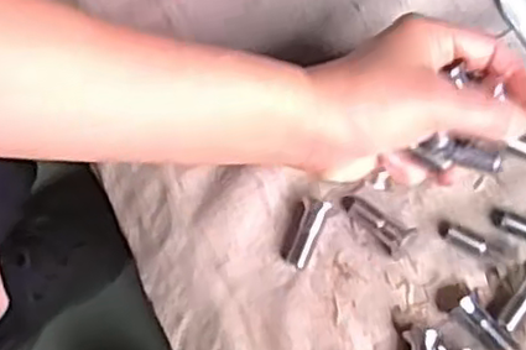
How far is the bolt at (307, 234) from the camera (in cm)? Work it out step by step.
Edges: (318, 198), (292, 268)
Physical size ≈ 3.8 cm
Size in pixels = √((318 − 292)² + (268 − 198)²) = 75 px
Focal length ≈ 810 px
Distance = focal length × physical size / size in pixels = 810 × 3.8 / 75 = 41.0 cm
